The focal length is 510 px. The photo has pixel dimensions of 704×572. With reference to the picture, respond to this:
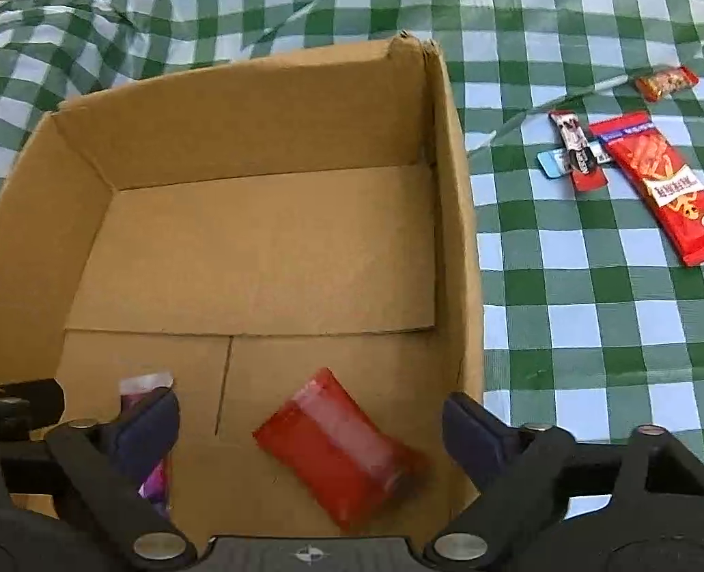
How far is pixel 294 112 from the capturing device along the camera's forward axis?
0.320 metres

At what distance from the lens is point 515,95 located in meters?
0.403

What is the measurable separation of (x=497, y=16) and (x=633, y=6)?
14.1cm

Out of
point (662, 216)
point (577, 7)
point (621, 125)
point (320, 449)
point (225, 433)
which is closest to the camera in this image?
point (320, 449)

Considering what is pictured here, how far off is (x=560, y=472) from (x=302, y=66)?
0.893 feet

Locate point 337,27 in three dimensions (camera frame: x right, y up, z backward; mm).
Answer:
(-10, 234, -422)

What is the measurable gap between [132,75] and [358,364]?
430 millimetres

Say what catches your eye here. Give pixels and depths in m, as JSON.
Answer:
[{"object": "red packet", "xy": [337, 456], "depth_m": 0.246}]

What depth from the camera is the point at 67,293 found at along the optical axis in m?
0.336

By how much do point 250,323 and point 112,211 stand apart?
6.80 inches

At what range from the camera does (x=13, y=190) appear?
0.927ft

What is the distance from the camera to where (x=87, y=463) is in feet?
0.243

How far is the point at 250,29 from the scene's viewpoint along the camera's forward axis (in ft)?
1.647

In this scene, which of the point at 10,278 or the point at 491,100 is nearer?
the point at 10,278

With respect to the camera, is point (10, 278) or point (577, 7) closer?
point (10, 278)

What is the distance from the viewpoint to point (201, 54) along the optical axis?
1.703 ft

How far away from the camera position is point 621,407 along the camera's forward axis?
0.265 metres

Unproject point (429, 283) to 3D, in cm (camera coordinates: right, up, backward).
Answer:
(4.6, 0.1, -30.0)
